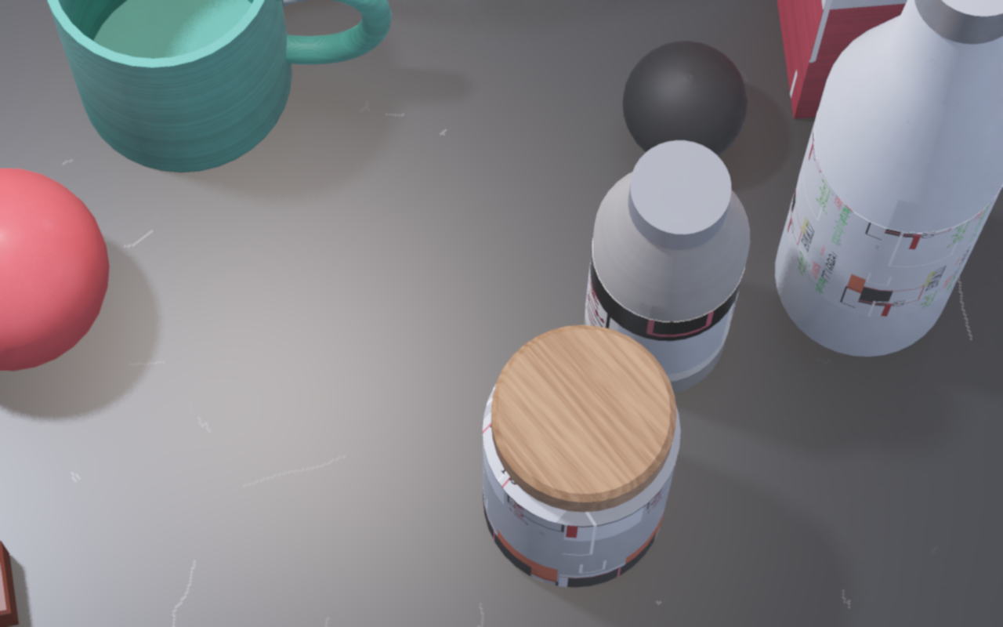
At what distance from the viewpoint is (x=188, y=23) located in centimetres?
94.2

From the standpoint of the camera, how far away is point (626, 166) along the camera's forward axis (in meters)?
0.929

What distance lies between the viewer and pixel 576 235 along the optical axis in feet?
3.019

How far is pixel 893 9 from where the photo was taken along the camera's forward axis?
2.816ft

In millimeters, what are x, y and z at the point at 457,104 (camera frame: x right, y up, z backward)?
(-16, 73, -937)

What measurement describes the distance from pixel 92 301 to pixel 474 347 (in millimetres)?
130

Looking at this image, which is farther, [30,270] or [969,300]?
[969,300]

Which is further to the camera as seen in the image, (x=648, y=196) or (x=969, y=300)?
(x=969, y=300)

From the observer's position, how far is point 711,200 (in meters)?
0.789

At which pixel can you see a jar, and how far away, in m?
[578,455], 0.787 m

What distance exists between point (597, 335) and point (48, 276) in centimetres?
18.2

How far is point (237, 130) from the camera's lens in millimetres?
909

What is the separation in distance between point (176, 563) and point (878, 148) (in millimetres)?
276

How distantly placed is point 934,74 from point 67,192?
0.299 m

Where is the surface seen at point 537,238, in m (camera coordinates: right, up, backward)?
(0.012, 0.026, -0.920)

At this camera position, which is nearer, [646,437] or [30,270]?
[646,437]

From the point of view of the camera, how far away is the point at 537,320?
2.985 feet

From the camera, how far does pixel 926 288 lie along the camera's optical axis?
848 millimetres
